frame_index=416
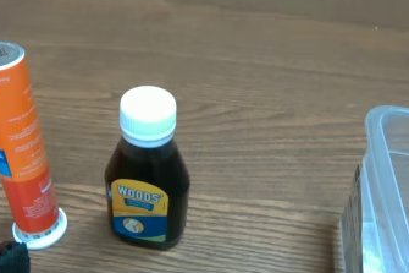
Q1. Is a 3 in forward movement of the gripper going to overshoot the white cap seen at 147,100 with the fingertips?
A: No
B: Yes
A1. A: No

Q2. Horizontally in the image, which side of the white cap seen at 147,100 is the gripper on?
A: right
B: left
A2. A: right

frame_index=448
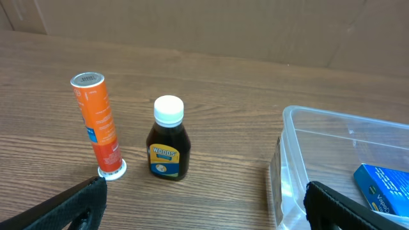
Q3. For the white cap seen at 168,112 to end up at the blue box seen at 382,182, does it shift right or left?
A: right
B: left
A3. A: right

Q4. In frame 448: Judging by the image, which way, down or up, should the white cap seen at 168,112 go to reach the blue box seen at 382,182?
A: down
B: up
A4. A: down

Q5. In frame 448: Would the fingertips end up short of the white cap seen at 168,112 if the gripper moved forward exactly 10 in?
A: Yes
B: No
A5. B: No

